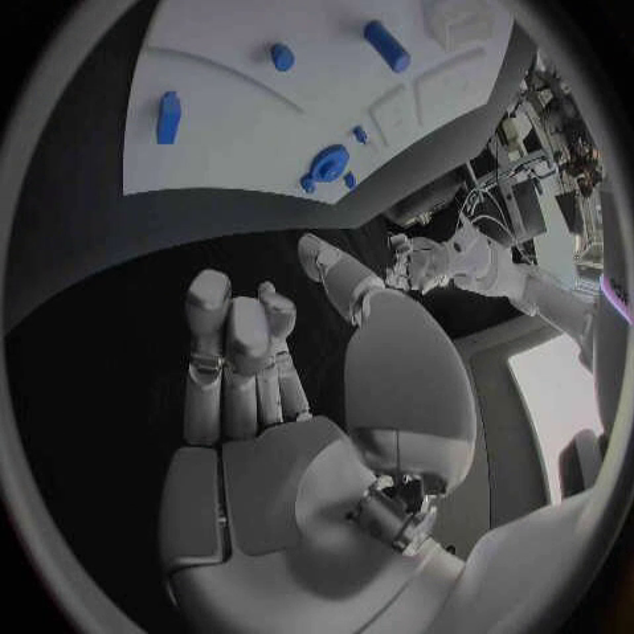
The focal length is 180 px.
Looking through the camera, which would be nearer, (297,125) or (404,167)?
(297,125)

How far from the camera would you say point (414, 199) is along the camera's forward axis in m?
1.226

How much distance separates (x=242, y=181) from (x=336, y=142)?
0.130 m

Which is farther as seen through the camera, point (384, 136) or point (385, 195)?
point (385, 195)

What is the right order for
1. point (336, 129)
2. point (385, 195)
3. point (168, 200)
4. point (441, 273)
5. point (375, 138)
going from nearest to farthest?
point (168, 200) < point (336, 129) < point (375, 138) < point (441, 273) < point (385, 195)

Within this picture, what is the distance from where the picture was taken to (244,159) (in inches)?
5.98

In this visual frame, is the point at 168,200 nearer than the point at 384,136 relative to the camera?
Yes

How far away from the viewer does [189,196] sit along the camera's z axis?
0.155 metres

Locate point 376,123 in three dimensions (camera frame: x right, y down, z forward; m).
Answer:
(0.079, -0.202, 0.173)

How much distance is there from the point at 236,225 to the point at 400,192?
57.1 centimetres

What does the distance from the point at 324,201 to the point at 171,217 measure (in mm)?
298

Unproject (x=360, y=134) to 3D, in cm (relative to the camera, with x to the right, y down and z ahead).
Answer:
(5.7, -18.6, 17.8)

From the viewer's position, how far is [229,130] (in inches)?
4.38

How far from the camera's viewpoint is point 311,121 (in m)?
0.145

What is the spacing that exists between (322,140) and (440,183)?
145.2cm

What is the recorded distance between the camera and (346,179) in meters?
0.286

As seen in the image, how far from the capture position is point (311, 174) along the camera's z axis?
228mm

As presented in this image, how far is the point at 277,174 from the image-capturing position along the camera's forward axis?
0.204 metres

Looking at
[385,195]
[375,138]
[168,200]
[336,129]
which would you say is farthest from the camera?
[385,195]

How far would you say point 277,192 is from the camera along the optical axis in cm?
24.2

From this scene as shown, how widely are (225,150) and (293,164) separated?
99 mm

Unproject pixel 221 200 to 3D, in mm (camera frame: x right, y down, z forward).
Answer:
(-125, -123, 196)

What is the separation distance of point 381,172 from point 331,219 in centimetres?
19.4
